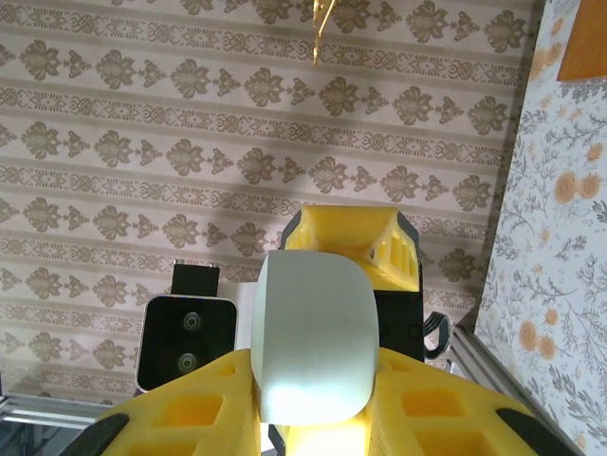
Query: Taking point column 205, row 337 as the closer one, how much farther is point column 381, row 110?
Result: 505 mm.
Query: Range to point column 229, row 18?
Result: 647 mm.
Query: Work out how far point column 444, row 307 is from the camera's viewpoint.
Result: 735 mm.
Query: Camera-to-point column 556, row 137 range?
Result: 492 mm.
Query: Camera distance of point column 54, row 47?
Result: 658 mm.
